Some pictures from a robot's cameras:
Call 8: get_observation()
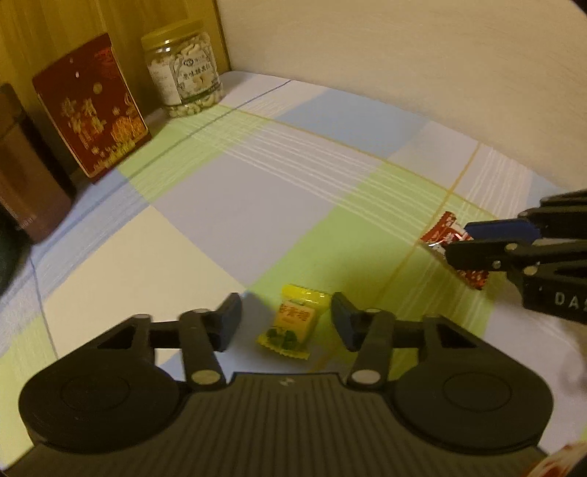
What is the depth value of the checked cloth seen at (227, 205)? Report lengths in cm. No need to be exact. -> Looks like 23 cm.
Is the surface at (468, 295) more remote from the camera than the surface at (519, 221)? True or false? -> True
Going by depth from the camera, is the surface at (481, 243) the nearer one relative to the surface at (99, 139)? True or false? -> True
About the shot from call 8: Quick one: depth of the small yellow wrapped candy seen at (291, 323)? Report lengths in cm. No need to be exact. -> I'd say 15 cm.
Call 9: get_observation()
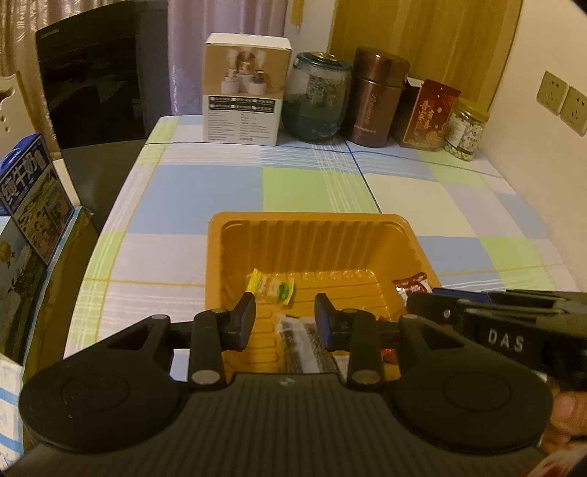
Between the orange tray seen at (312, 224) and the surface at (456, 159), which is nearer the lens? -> The orange tray seen at (312, 224) is nearer the lens.
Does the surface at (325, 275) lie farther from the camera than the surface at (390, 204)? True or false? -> False
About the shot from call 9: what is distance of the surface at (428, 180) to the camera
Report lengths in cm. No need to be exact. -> It's about 47 cm away.
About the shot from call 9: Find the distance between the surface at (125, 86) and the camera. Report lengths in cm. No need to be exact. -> Maybe 50 cm.
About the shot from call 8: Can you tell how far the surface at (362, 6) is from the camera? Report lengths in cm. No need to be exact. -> I'd say 24 cm.
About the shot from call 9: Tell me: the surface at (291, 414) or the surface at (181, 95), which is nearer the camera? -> The surface at (291, 414) is closer.
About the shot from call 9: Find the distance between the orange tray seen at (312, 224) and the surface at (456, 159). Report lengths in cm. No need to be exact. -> Estimated: 52 cm.
